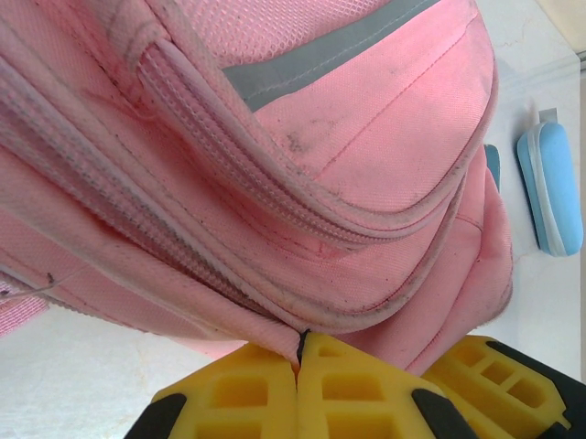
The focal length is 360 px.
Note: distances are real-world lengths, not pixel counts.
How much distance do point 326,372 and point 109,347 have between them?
0.487 ft

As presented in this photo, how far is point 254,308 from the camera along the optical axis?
8.1 centimetres

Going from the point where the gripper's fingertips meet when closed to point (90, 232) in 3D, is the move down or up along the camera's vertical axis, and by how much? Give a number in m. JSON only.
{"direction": "up", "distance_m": 0.032}

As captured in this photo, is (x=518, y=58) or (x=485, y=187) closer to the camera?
(x=485, y=187)

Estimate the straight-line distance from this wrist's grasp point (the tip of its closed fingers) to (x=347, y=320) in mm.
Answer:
16

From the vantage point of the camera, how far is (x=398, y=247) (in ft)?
0.411

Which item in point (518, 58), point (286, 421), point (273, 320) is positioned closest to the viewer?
point (286, 421)

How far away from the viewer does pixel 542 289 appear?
501 millimetres

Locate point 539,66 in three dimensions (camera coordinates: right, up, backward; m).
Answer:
(0.374, 0.232, -0.541)

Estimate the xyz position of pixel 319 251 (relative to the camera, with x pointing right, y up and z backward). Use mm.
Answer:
(7, -9, -102)

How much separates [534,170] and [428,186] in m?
0.409

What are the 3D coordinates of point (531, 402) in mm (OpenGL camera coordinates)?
(84, -65, -125)

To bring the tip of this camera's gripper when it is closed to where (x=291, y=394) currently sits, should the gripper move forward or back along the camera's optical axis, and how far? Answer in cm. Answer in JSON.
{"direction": "back", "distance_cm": 3.1}

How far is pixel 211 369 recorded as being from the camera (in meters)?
0.072

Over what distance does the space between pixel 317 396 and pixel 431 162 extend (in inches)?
4.26

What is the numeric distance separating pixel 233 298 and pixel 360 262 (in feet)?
0.158

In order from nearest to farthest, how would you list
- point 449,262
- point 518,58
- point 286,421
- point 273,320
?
point 286,421 < point 273,320 < point 449,262 < point 518,58

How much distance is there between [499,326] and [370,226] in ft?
1.316

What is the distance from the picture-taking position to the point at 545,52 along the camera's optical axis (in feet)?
1.826

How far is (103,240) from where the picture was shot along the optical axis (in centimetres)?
7.0

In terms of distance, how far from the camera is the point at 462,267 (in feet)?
0.524

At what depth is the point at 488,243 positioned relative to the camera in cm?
17.2

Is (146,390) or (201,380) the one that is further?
(146,390)

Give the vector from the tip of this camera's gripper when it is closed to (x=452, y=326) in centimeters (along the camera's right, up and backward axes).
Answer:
(6.4, -1.0, -5.3)

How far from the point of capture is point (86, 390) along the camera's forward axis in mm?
170

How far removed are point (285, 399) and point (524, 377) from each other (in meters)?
0.114
